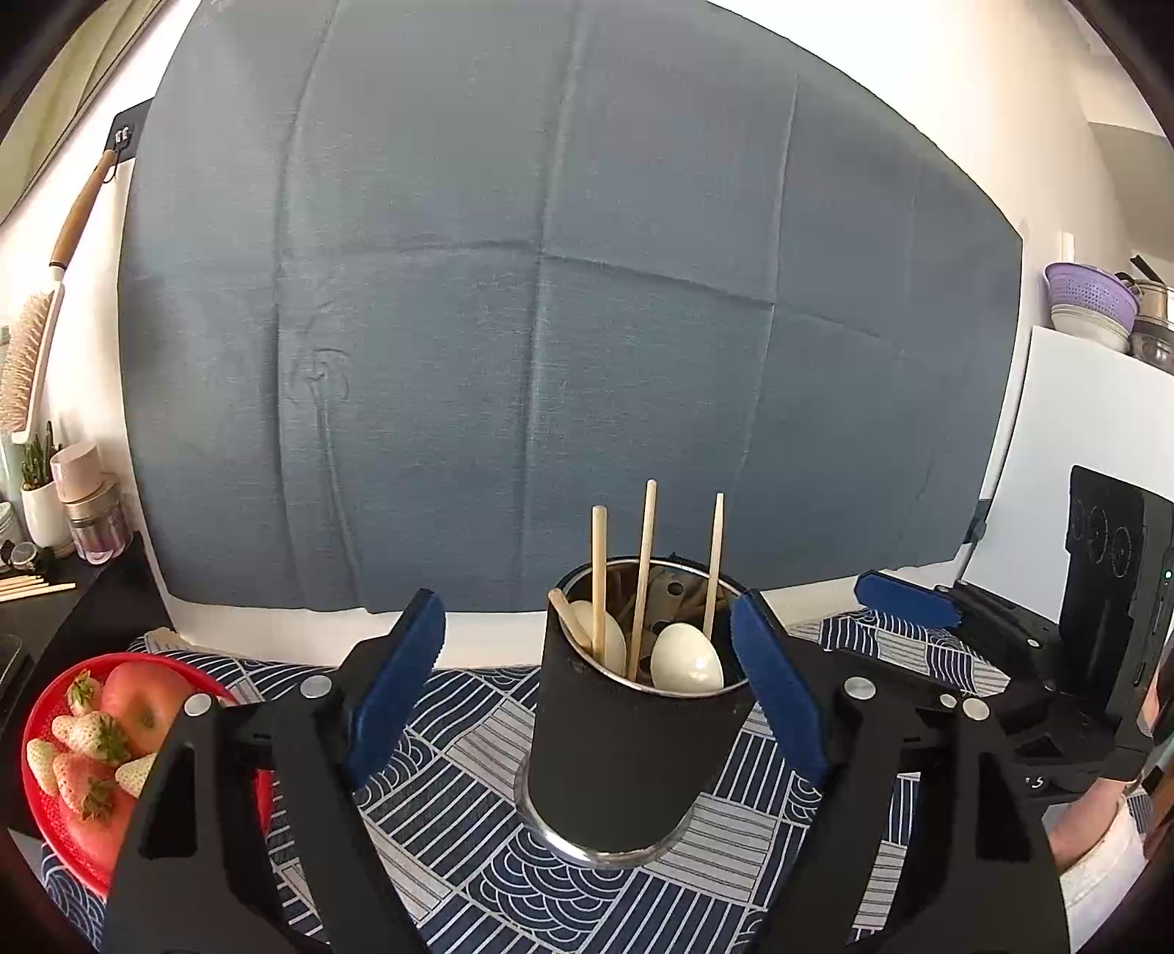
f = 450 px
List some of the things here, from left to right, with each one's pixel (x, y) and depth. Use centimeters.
1. black cylindrical container: [614, 771], 16.6 cm
2. white spoon: [683, 660], 16.4 cm

